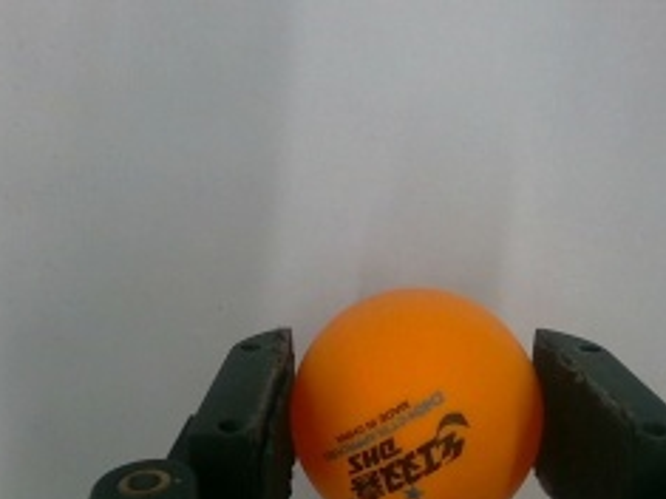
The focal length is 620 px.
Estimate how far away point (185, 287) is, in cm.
14.0
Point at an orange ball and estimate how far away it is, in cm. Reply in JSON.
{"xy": [415, 409], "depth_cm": 7.3}
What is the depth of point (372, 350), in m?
0.077
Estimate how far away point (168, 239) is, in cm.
13.9
